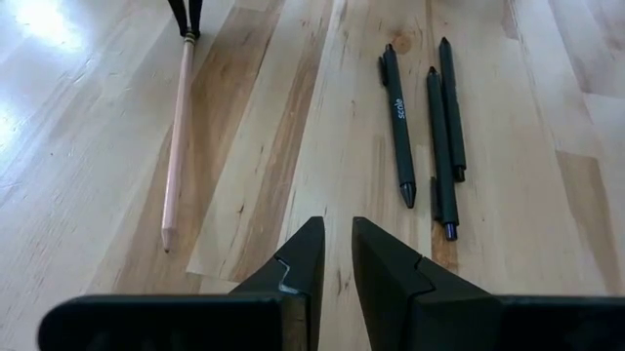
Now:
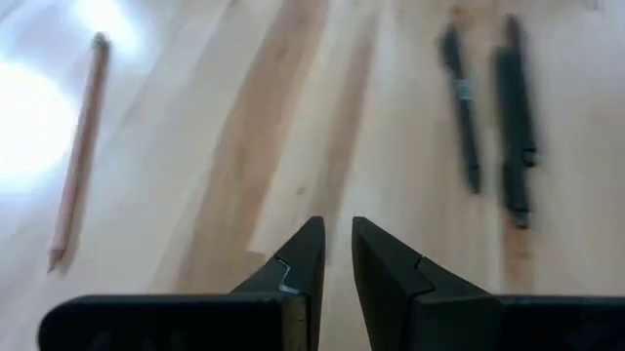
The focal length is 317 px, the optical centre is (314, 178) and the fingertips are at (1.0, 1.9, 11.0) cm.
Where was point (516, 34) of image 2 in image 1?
[448, 57]
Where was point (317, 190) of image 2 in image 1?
[258, 208]
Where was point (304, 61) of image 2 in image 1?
[248, 79]
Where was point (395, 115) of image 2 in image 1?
[337, 133]
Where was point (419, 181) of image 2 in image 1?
[358, 197]
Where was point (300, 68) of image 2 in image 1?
[243, 86]
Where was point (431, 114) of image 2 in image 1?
[370, 132]
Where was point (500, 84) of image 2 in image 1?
[433, 104]
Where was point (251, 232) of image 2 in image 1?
[190, 251]
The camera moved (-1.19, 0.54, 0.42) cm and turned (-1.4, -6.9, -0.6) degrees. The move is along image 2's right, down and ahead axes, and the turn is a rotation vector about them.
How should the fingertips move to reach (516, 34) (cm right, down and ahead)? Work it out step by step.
Same point in image 1: (448, 57)
Lens distortion: small, but the point shifts too little to triangulate reliably
Depth by eye ≈ 24.2 cm
Right of the camera ≈ 15.6 cm
Down from the camera ≈ -11.1 cm
Offset = (right, down, depth) - fingertips = (15.6, -11.1, 24.2) - (1.0, 1.9, 11.0) = (14.6, -13.0, 13.2) cm
Is that point where the fingertips would close? no
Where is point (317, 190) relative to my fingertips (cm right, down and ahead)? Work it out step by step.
Same point in image 1: (258, 208)
Lens distortion: small
Without the rotation = (258, 208) rotated by (1.4, 6.9, 0.6) degrees = (297, 199)
Disparity in x = 297 - 317 = -20 px
Pixels from centre = 297 - 314 = -17 px
Depth = (focal length × move right - pixels from centre × move ahead) / disparity = (317 × (-1.19) - (-17) × 0.42) / (-20) = (-377.23 - (-7.14)) / (-20) = -370.09 / (-20) = 18.5 cm
Right of the camera = (x - centre x) × depth / focal length = (317 - 314) × 18.5 / 317 = 0.2 cm
Down from the camera = (y - centre y) × depth / focal length = (190 - 178) × 18.5 / 317 = 0.7 cm
Offset = (right, down, depth) - fingertips = (0.2, 0.7, 18.5) - (1.0, 1.9, 11.0) = (-0.8, -1.2, 7.5) cm
Is that point where the fingertips would close? no
